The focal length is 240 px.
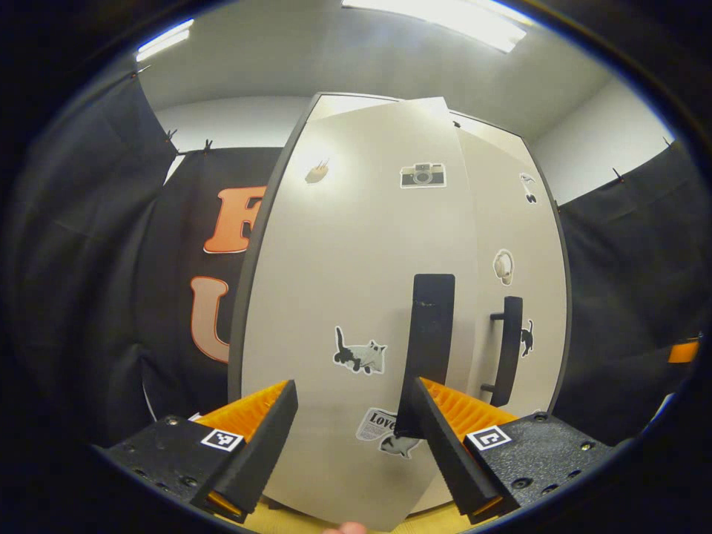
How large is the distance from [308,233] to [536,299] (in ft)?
1.06

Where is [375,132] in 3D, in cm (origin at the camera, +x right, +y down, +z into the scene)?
(2.9, -22.8, 30.1)

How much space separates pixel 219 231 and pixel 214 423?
803 millimetres

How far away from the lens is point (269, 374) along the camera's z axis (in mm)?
228

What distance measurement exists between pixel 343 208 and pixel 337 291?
0.11 meters

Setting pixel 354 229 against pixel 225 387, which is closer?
pixel 354 229

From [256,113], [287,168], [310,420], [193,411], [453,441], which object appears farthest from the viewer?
[256,113]

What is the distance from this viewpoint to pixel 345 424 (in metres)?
0.20

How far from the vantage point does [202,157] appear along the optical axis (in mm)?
815

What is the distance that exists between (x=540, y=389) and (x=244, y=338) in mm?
418

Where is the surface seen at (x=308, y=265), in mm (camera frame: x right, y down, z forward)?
(-53, -2, 259)

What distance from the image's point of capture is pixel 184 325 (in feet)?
2.08

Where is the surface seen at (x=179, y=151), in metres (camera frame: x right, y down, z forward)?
(-0.874, -0.656, 0.796)

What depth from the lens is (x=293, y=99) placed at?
1427 mm

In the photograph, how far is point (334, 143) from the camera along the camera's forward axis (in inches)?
12.35

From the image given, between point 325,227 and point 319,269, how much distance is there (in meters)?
0.06

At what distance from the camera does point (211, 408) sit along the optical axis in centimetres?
61.4

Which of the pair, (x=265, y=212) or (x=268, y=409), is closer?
(x=268, y=409)

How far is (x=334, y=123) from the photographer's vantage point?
0.34 m

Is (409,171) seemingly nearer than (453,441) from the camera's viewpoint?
No

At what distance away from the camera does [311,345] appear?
0.767 ft

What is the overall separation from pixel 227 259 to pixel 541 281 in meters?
0.82

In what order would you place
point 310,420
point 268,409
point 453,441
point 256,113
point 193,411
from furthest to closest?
point 256,113
point 193,411
point 310,420
point 268,409
point 453,441
